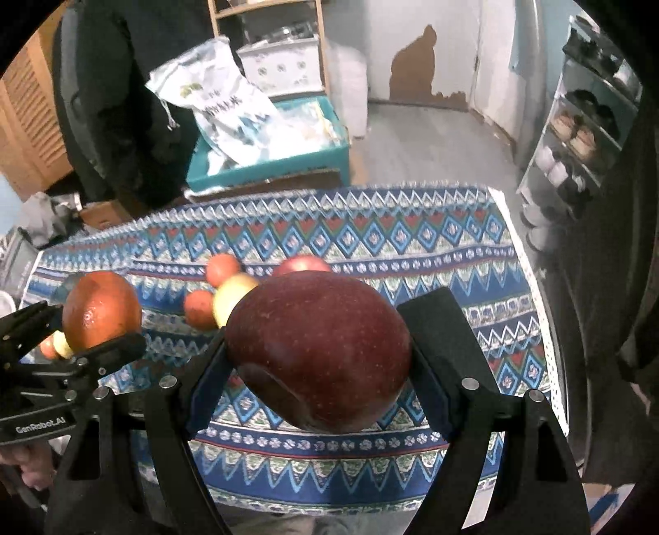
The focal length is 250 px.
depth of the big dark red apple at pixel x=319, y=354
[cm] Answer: I'd say 8.0 centimeters.
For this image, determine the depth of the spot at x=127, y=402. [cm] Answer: 6.0 centimeters.
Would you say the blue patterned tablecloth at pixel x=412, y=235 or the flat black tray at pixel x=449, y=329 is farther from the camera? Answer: It's the blue patterned tablecloth.
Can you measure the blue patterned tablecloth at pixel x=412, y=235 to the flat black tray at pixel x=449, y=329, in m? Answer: They're about 0.137 meters apart.
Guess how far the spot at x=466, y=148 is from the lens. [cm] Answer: The spot at x=466, y=148 sits about 104.6 centimeters away.
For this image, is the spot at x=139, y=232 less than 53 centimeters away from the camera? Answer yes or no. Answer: yes
